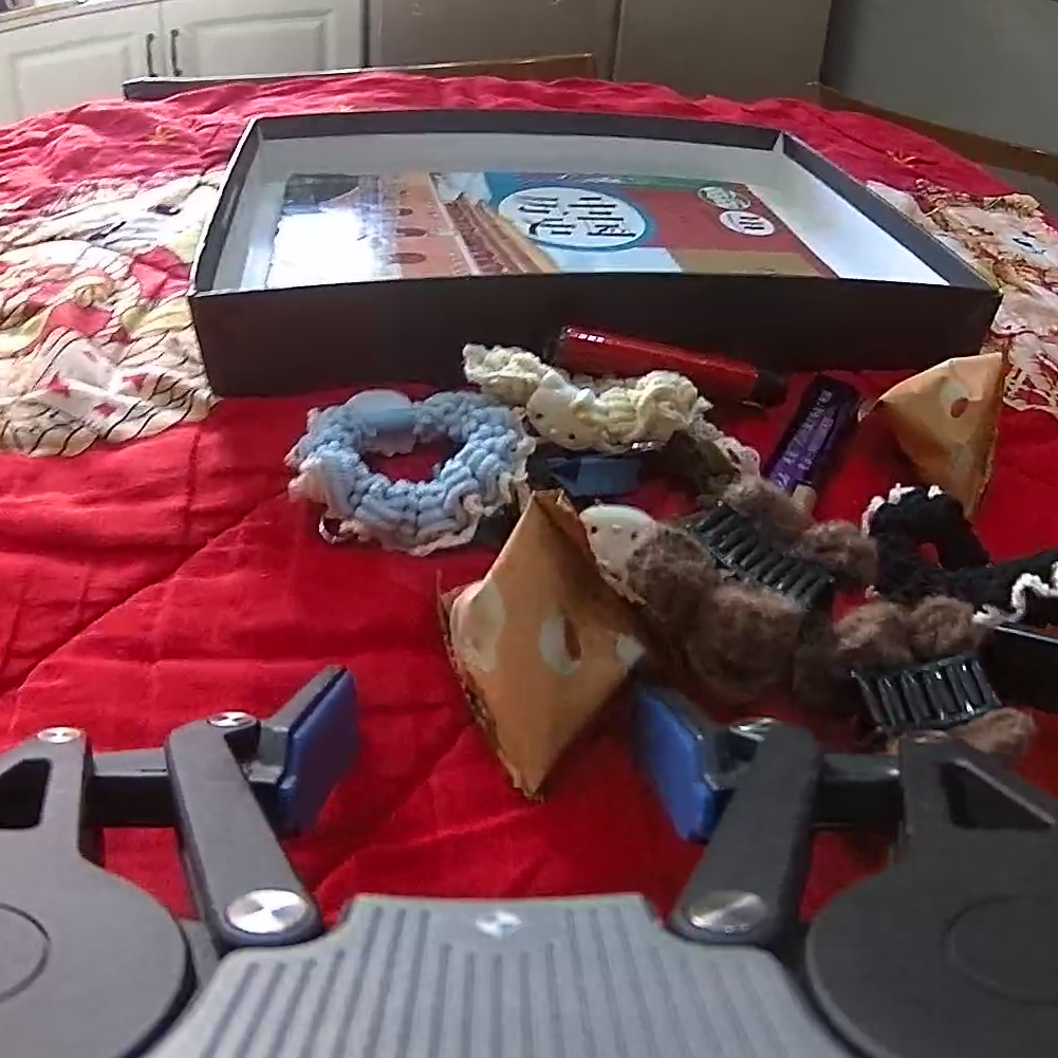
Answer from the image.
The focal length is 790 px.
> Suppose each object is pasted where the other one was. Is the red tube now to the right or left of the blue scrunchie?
left
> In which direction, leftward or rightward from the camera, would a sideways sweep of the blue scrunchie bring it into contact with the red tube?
rightward
